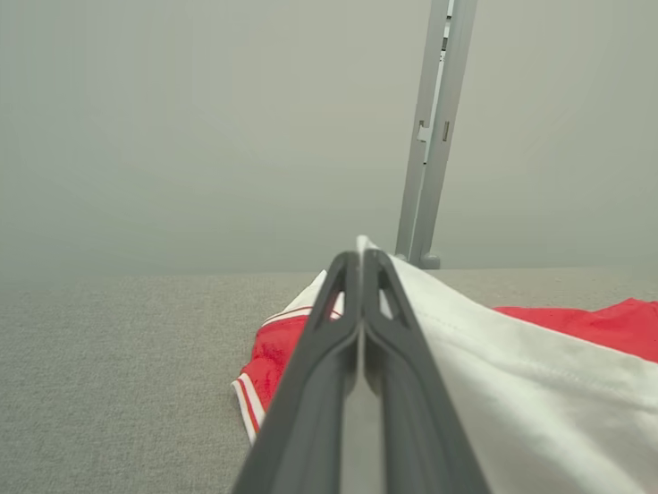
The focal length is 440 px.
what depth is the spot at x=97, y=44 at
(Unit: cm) 61.7 cm.
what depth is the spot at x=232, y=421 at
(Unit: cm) 28.5 cm.
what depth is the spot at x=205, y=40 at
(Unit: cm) 64.2 cm.
